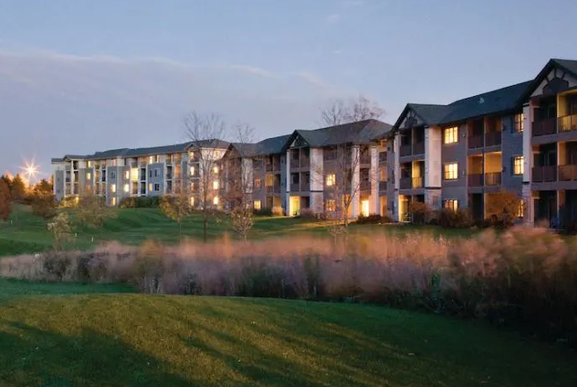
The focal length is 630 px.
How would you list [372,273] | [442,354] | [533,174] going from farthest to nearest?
1. [533,174]
2. [372,273]
3. [442,354]

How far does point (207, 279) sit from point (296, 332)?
220 inches

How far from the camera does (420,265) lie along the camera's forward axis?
13.6 meters

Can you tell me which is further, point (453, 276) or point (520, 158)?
point (520, 158)

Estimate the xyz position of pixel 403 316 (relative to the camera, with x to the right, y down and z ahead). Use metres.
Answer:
(2.09, 2.24, 11.50)

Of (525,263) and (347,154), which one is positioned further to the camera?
(347,154)

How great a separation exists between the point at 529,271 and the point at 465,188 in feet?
115

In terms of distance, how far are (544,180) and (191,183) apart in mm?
27470

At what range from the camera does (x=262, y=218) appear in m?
59.8

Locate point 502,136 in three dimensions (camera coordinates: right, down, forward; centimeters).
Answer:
(1400, -375, 4196)

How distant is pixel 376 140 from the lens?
182ft

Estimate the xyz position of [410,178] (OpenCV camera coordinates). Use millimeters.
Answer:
(9635, -1192, 50340)

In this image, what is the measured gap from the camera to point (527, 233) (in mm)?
14228

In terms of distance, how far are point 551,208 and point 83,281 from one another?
29770mm

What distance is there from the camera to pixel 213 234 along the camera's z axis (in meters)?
41.8

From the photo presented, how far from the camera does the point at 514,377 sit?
8.55m

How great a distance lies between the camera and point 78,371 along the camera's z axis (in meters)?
7.84

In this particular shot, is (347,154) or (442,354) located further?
(347,154)

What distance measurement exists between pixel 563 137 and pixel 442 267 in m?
26.4

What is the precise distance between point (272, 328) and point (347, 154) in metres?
31.7

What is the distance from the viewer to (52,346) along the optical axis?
847 cm

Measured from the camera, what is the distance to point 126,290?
16.4 meters

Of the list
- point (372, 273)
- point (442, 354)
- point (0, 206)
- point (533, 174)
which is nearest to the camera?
point (442, 354)
